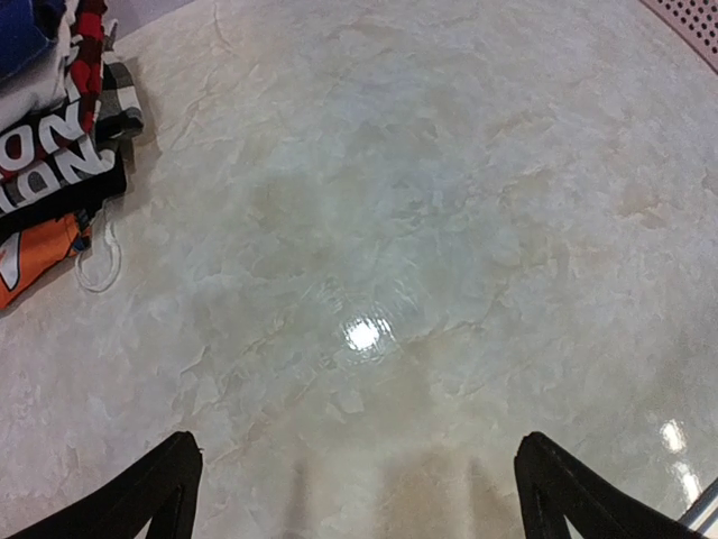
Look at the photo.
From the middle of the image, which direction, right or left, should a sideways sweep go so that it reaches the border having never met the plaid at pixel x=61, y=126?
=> right
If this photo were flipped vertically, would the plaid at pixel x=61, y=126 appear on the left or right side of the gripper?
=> left
